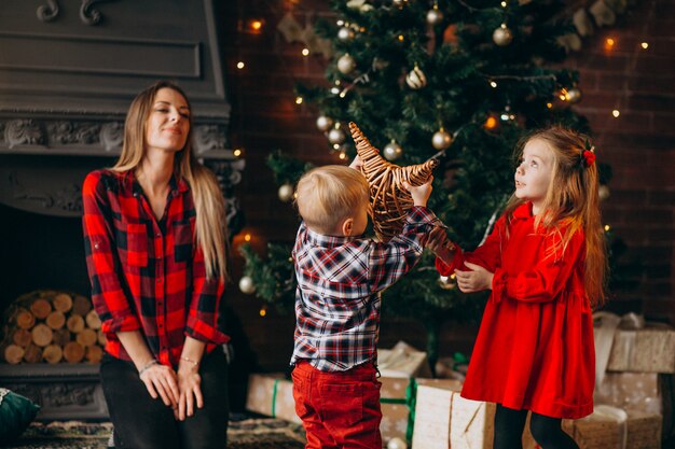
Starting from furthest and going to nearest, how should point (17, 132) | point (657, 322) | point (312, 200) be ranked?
1. point (657, 322)
2. point (17, 132)
3. point (312, 200)

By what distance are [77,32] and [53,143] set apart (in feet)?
1.46

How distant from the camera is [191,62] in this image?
11.2 ft

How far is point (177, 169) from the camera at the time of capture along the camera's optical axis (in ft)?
8.61

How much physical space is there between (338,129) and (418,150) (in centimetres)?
32

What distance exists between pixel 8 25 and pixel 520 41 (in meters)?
1.95

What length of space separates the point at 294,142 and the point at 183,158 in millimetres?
1419

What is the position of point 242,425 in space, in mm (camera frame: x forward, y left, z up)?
(3414, 378, -798)

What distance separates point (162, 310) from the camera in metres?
2.47

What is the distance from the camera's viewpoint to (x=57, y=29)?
10.9 ft

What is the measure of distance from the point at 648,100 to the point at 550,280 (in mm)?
2468

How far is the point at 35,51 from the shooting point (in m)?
3.30

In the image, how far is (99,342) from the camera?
362 cm

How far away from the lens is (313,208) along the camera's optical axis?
193cm

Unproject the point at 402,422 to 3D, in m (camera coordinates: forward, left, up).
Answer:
(3.10, -0.23, -0.71)

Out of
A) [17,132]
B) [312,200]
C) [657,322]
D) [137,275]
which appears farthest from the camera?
[657,322]

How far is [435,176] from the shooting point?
3.27 metres

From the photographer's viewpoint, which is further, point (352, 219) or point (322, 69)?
point (322, 69)

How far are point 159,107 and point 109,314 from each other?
0.64m

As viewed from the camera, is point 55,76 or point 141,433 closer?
point 141,433

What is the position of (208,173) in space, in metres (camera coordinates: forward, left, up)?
(2.63, 0.39, 0.15)

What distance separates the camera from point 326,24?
11.2ft

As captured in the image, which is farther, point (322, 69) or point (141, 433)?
point (322, 69)
